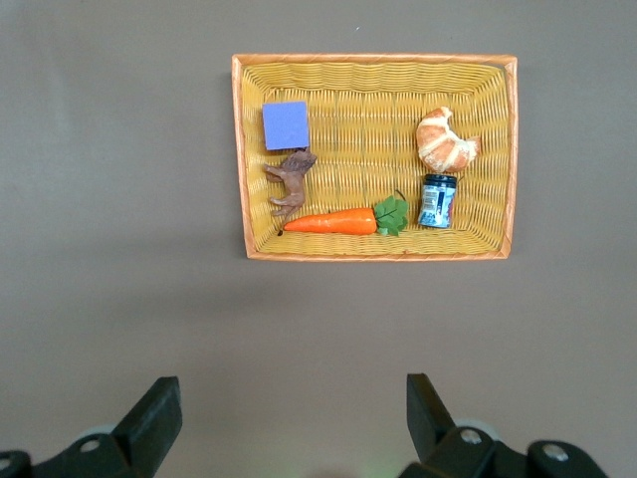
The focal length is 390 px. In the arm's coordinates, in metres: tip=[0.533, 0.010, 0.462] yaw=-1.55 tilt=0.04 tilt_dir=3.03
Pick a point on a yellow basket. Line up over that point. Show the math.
Yellow basket: at (374, 250)
Spot straight below the gripper: (312, 233)
Gap right in the picture ≈ 0.094 m
Gap up in the picture ≈ -0.024 m
Picture right, in the arm's axes = (cos(yaw), sin(yaw)) = (cos(-1.55), sin(-1.55)) = (0.021, -1.000)
Picture up, in the arm's axes = (-sin(yaw), cos(yaw)) = (1.000, 0.021)
Move = gap right × picture right + gap up × picture up = 0.094 × (0.021, -1.000) + (-0.024) × (1.000, 0.021) = (-0.022, -0.095) m
Target = tip + move = (0.533, 0.010) + (-0.022, -0.095) = (0.511, -0.085) m
Length of the move = √((-0.022)² + (-0.095)²) = 0.098 m
Lined up to begin with (within 0.02 m)? 0.098 ≥ 0.02, so no
